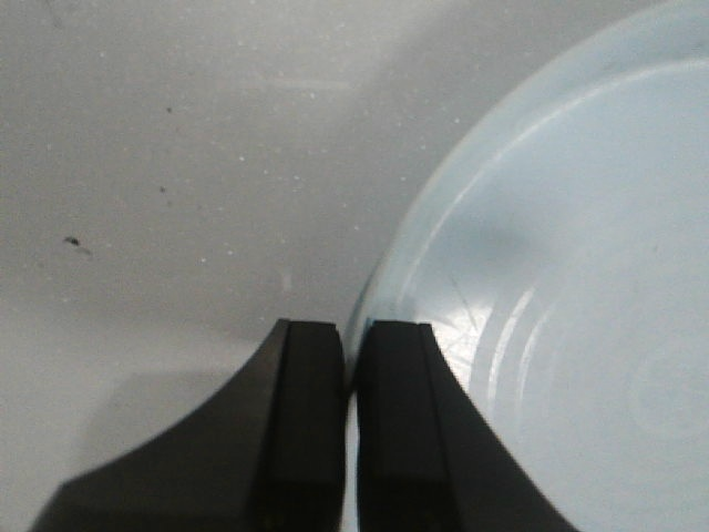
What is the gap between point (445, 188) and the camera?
0.405ft

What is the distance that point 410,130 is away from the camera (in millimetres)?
122

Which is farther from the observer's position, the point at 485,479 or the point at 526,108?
the point at 526,108

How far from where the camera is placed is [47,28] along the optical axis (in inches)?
4.40

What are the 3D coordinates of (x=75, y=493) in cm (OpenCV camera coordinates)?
(-3.1, 2.8, 6.1)

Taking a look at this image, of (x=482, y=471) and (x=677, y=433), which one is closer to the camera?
(x=482, y=471)

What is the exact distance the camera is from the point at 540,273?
0.420ft

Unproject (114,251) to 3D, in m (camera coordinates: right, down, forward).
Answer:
(-0.054, 0.002, 0.123)

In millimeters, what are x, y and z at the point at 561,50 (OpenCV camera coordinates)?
(45, -42, 120)

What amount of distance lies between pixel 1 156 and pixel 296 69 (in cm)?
6.5

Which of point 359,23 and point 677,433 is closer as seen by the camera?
point 359,23

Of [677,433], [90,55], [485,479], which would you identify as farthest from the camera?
[677,433]

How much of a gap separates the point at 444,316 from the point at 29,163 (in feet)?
0.32

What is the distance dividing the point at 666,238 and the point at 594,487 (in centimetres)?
6.6

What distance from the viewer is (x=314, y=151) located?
121 millimetres

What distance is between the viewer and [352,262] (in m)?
0.13

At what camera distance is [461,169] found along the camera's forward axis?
123 mm

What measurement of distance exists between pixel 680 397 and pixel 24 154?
16.4cm

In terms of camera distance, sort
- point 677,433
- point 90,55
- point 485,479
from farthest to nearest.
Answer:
1. point 677,433
2. point 90,55
3. point 485,479

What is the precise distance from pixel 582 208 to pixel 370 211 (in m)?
0.05

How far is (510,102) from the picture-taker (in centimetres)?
12.1

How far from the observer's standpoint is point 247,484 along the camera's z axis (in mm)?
64

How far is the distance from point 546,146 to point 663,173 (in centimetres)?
2.8
